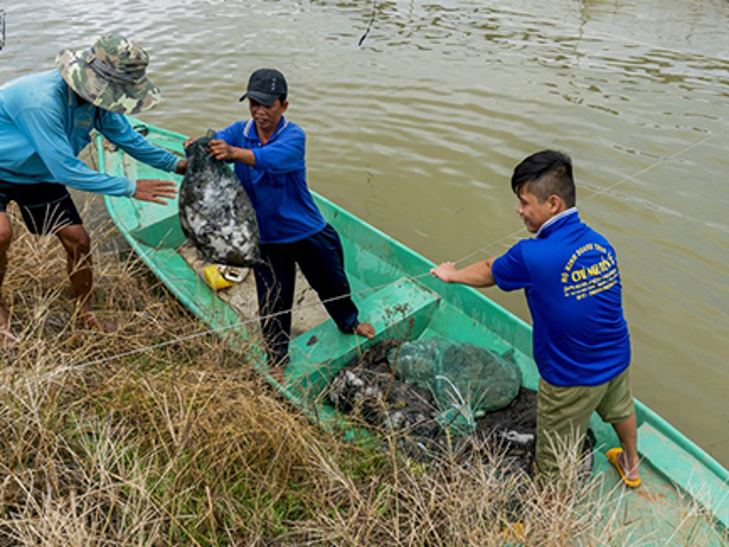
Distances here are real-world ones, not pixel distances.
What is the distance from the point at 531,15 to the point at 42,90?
508 inches

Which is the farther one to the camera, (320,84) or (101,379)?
(320,84)

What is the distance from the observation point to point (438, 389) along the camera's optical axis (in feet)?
11.4

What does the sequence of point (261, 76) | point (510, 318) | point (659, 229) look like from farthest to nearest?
1. point (659, 229)
2. point (510, 318)
3. point (261, 76)

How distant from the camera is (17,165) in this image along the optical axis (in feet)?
11.7

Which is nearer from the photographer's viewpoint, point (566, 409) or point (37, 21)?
point (566, 409)

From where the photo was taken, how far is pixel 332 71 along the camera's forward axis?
10313 millimetres

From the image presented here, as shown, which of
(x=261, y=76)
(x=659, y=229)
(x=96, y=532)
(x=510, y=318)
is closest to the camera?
(x=96, y=532)

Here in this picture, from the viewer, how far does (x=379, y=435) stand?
128 inches

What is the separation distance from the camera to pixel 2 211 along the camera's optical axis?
3567 mm

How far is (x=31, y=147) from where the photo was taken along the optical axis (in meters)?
3.50

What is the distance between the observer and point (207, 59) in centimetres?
1096

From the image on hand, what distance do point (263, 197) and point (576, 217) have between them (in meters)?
1.86

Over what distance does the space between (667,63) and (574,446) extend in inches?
402

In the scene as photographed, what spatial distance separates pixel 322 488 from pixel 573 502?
1.14 metres

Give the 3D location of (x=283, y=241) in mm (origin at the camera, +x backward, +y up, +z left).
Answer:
(-3656, 199, 496)

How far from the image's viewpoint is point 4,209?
11.8 feet

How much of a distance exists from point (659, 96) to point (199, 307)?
8070mm

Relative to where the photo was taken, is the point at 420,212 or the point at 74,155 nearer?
the point at 74,155

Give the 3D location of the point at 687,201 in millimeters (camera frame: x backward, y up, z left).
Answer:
(-6234, 813, -3628)

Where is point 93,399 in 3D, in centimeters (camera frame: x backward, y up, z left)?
(-301, -63, 134)

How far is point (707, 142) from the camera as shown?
24.4ft

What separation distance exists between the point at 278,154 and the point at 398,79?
7.28 meters
